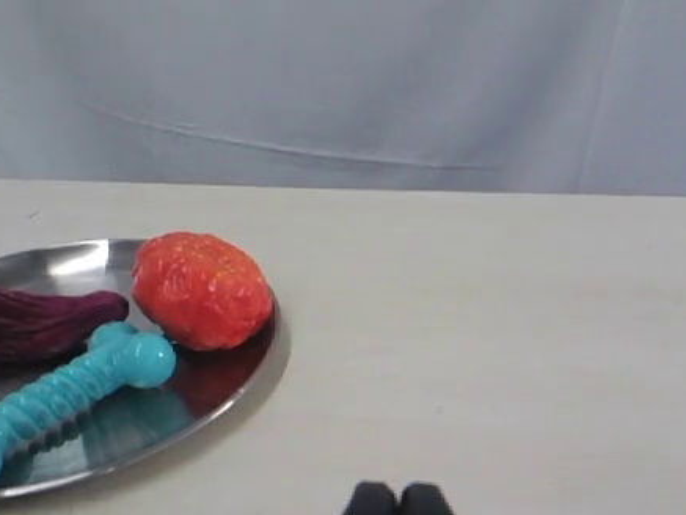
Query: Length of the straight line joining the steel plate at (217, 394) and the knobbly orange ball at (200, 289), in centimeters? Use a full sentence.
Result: Measured in 3D, the distance from the steel plate at (217, 394) to the knobbly orange ball at (200, 289) is 6.8 centimeters.
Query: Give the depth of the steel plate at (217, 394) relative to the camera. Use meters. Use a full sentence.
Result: Looking through the camera, the steel plate at (217, 394) is about 0.438 meters away.
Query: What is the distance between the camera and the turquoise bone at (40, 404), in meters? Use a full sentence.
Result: From the viewpoint of this photo, the turquoise bone at (40, 404) is 0.407 meters away.
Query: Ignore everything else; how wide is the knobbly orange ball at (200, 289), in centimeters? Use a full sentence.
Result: The span of the knobbly orange ball at (200, 289) from edge to edge is 8.4 centimeters.
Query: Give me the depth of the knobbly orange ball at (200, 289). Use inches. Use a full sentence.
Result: The knobbly orange ball at (200, 289) sits 18.2 inches from the camera.
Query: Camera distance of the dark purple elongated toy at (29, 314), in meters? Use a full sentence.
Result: Seen from the camera, the dark purple elongated toy at (29, 314) lies at a depth of 0.461 meters.
